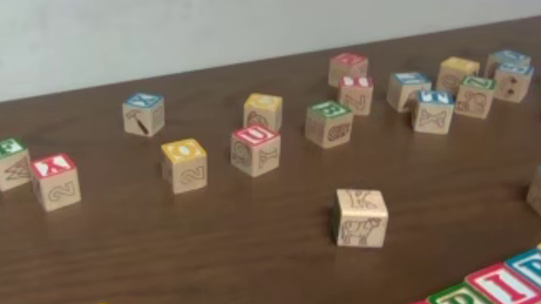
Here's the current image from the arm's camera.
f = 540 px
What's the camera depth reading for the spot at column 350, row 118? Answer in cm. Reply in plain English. Estimated at 50.1 cm.
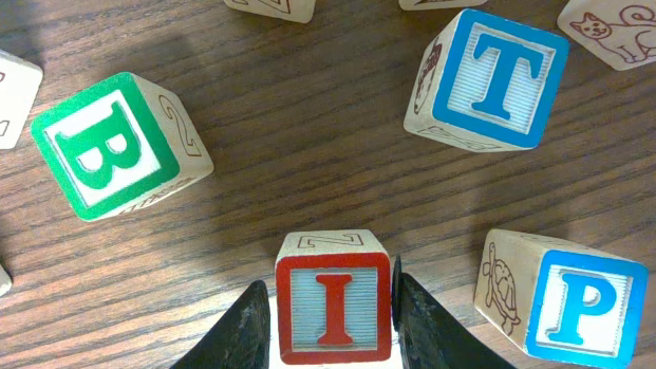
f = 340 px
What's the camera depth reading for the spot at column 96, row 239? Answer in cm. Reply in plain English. Estimated at 11.7 cm.
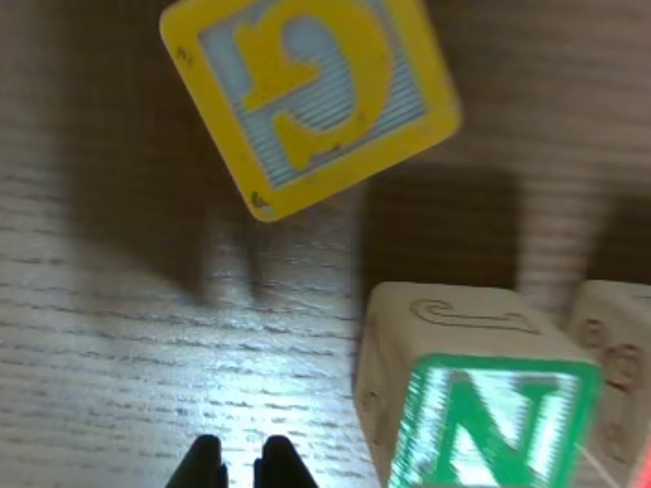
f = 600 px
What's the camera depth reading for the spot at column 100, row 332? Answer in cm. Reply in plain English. Estimated at 11.4 cm.
